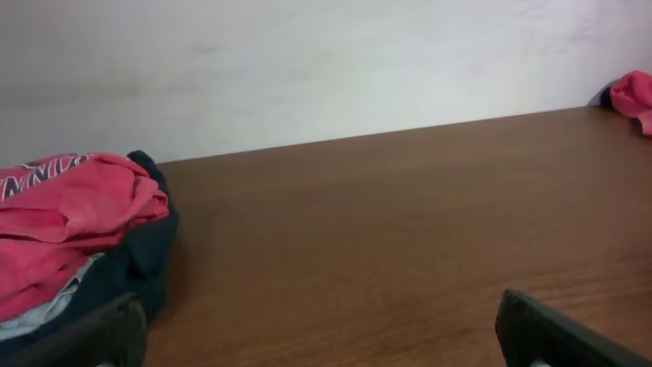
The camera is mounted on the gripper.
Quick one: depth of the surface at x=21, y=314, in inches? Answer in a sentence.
The surface at x=21, y=314 appears at a camera distance of 9.6 in.
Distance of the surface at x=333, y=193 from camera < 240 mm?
No.
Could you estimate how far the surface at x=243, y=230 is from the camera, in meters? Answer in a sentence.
Measured from the camera, the surface at x=243, y=230 is 0.417 m away.
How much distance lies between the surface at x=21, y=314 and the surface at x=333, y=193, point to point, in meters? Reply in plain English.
Straight-line distance, the surface at x=21, y=314 to the surface at x=333, y=193: 0.326 m.
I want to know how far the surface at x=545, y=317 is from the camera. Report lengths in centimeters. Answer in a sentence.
Looking through the camera, the surface at x=545, y=317 is about 7.6 cm away.
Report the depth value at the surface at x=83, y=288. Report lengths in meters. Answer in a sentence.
Measured from the camera, the surface at x=83, y=288 is 0.262 m away.
